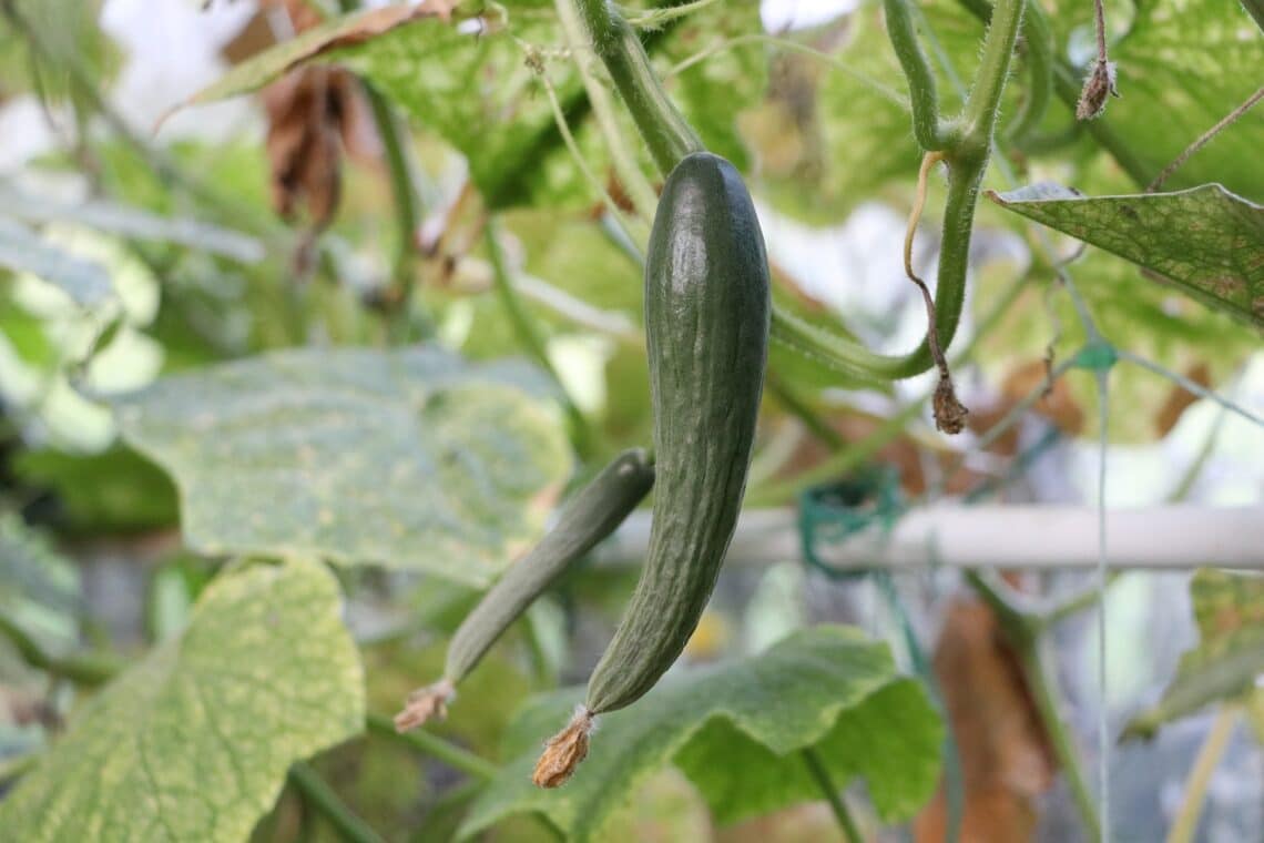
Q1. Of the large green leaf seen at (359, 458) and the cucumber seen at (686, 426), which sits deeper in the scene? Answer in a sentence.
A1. From the camera's viewpoint, the farther of the large green leaf seen at (359, 458) and the cucumber seen at (686, 426) is the large green leaf.

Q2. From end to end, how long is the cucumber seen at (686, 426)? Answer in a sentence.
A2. The estimate for the length of the cucumber seen at (686, 426) is 16.4 cm.

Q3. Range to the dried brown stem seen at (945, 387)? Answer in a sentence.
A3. The distance from the camera to the dried brown stem seen at (945, 387) is 50.7 cm.

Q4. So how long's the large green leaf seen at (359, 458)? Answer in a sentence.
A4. The longest visible dimension of the large green leaf seen at (359, 458) is 18.9 cm.

